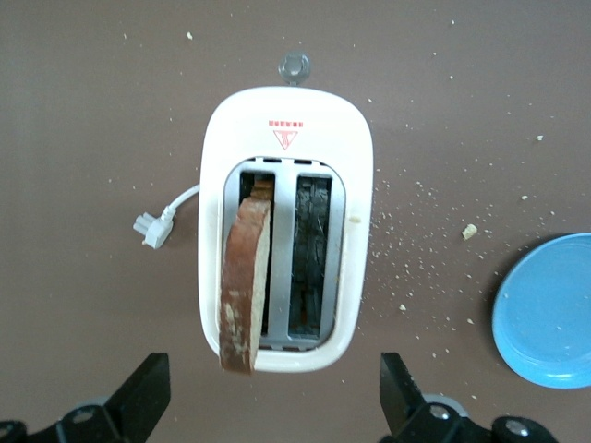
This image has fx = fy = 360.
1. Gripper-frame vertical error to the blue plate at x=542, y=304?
Down 59 mm
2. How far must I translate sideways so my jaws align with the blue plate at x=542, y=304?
Right 312 mm
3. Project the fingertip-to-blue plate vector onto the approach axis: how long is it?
271 mm
